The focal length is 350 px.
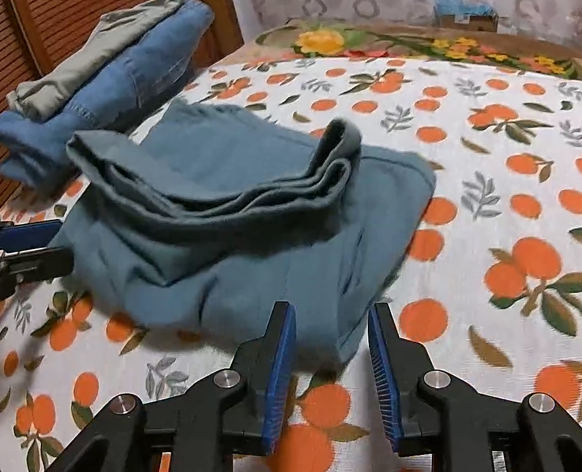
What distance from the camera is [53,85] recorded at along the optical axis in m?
0.271

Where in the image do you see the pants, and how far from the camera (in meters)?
(220, 223), 0.166 meters

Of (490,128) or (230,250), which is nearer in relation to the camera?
(230,250)

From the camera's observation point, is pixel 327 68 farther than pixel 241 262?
Yes

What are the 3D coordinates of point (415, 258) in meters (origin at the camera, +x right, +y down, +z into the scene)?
(0.056, 0.010, 0.154)

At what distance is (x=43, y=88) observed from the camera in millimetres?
271

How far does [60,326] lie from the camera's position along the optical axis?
0.188 meters

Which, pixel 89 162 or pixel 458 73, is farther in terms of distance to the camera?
pixel 458 73

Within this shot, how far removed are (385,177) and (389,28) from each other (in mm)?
1148

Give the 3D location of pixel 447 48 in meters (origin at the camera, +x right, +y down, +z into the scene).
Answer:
(0.448, -0.555, 0.877)

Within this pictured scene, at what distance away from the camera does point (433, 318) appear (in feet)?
0.435

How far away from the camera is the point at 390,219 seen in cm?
16.4

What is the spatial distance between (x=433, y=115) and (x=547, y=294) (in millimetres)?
151

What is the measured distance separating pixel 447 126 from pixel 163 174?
18.1cm

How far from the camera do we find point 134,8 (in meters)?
0.348

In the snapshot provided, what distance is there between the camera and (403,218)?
0.163m

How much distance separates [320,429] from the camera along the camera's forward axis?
0.117 metres

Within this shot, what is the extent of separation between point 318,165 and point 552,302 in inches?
4.89
